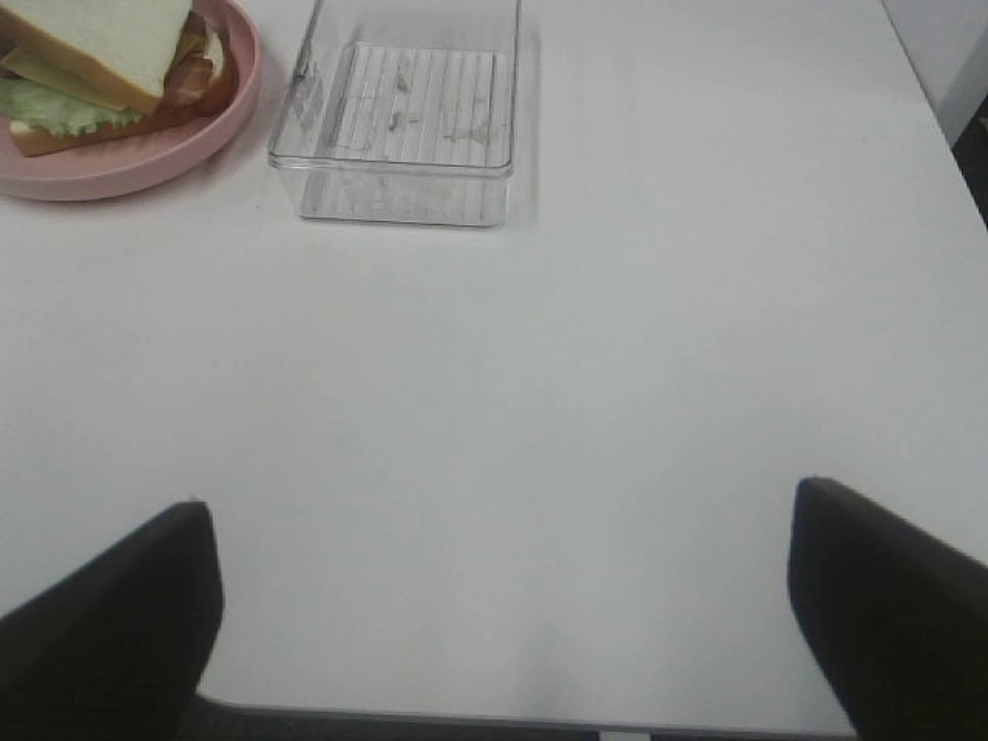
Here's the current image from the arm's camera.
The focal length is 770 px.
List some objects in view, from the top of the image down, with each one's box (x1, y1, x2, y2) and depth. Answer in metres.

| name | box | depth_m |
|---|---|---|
| clear plastic container | [269, 0, 520, 227] | 0.509 |
| pink plate | [0, 0, 261, 201] | 0.431 |
| sandwich | [0, 0, 236, 156] | 0.462 |

